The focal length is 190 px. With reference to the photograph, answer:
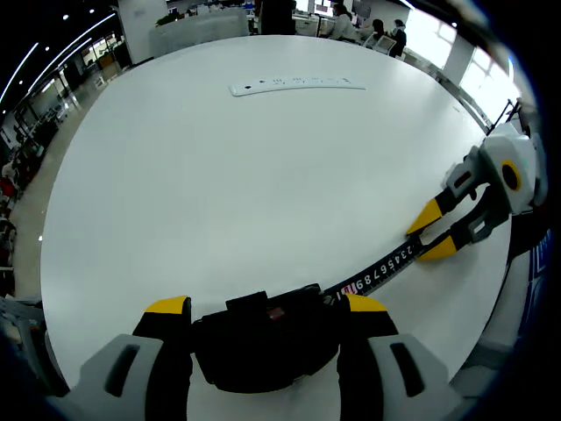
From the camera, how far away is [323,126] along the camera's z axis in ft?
0.749

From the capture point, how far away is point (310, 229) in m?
0.167

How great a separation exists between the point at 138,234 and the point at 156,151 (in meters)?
0.116

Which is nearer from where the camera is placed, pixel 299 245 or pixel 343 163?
pixel 299 245

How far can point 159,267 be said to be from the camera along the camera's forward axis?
14.3cm

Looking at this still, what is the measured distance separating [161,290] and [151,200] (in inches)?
3.82

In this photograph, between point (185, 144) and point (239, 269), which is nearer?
point (239, 269)

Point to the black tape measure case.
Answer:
(264, 352)

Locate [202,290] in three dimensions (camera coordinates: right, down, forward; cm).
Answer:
(-6.1, 6.0, 13.9)

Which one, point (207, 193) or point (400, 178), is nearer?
point (207, 193)

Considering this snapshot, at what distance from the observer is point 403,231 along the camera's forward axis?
6.75 inches

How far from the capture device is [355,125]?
237 millimetres

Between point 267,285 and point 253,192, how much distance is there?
0.289 feet

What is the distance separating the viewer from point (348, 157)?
0.679 ft

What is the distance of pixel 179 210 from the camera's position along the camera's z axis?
0.547ft

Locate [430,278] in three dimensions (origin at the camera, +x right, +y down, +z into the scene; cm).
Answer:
(17.8, 6.9, 15.0)

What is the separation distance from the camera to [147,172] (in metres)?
0.184

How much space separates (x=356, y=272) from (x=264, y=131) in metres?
0.192
